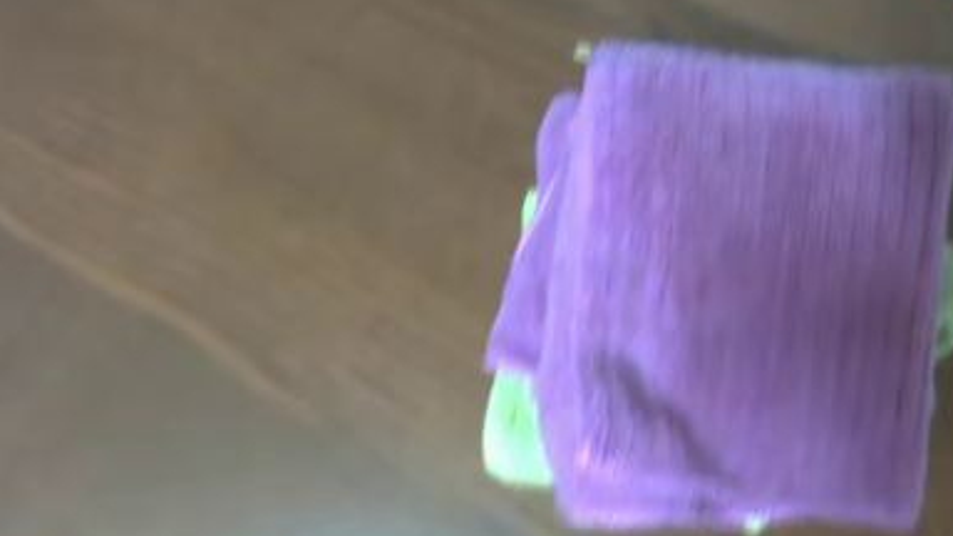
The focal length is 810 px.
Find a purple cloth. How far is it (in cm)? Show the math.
Pixel: (755, 286)
Edges: (711, 529), (760, 57)
Apparent size = sqrt((760 - 711)**2 + (529 - 57)**2) = 475 px
True size ~ 16.4 cm
Distance = focal length * true size / apparent size = 810 * 16.4 / 475 = 28.0 cm
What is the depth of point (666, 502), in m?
0.27
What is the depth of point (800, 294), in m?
0.27
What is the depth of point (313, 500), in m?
0.37
